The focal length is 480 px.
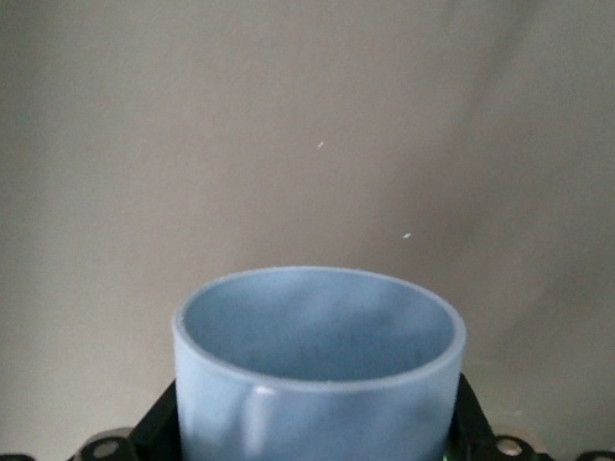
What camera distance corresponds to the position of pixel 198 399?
11.9 cm

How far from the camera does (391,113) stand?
0.50 m

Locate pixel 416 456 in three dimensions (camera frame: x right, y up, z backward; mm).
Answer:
(27, -56, -115)

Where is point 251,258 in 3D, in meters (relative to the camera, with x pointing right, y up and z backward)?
(-0.073, -0.038, -0.646)

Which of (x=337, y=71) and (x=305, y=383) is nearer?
(x=305, y=383)

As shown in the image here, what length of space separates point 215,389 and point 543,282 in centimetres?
59.5

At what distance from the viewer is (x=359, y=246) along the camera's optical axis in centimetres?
61.0

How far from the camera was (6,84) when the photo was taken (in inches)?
21.18

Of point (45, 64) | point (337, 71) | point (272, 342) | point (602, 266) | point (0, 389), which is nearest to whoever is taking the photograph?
point (272, 342)

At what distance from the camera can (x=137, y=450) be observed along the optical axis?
12.0 cm

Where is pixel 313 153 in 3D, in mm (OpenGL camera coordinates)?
(8, 86, -539)

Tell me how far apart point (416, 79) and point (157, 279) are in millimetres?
447

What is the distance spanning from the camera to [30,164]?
0.60 m

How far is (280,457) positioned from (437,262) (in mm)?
530

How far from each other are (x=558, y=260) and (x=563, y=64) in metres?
0.25

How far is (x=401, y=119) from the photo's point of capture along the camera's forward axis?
0.50m

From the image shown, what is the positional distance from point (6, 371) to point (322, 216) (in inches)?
26.48

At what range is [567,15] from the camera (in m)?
0.42

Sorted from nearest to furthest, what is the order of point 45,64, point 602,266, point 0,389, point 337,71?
point 337,71 → point 45,64 → point 602,266 → point 0,389

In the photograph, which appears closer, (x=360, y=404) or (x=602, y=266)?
(x=360, y=404)

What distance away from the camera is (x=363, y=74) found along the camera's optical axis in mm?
478

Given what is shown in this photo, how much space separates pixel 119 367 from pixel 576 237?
736mm

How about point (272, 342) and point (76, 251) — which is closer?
point (272, 342)
